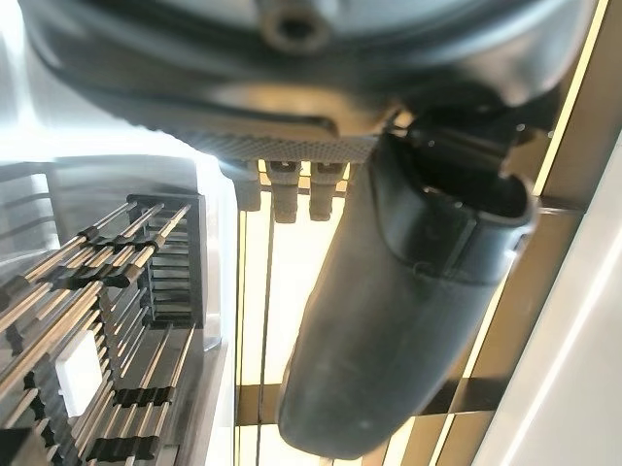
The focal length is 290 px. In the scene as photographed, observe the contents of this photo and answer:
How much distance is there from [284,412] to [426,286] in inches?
2.61

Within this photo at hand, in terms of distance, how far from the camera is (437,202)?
0.148 ft

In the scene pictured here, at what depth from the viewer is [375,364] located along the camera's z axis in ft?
0.212

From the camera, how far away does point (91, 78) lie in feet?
0.153

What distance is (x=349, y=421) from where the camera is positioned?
7.8cm

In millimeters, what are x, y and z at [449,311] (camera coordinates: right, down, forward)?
(23, 12, 55)

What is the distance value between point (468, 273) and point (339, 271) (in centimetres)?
2.4

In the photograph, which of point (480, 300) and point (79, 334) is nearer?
point (480, 300)

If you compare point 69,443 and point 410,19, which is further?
point 69,443

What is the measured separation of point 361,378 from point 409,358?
0.042ft

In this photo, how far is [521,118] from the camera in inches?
2.15

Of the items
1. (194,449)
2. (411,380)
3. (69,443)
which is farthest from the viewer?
(194,449)

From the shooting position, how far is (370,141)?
0.068m

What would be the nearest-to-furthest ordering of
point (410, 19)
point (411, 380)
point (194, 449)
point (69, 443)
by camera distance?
point (410, 19) < point (411, 380) < point (69, 443) < point (194, 449)

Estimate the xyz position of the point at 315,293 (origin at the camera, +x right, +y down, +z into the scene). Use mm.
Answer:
(-2, 11, 70)

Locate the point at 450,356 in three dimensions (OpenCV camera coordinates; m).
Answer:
(0.026, 0.023, 0.062)

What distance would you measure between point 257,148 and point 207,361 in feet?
1.681

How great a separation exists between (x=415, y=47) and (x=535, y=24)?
0.018 metres

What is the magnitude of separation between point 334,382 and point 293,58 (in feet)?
0.218

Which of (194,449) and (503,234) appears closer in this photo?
(503,234)

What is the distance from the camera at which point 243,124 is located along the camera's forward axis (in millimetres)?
57

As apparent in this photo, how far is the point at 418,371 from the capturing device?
2.49 inches

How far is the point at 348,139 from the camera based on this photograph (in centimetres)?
6.6
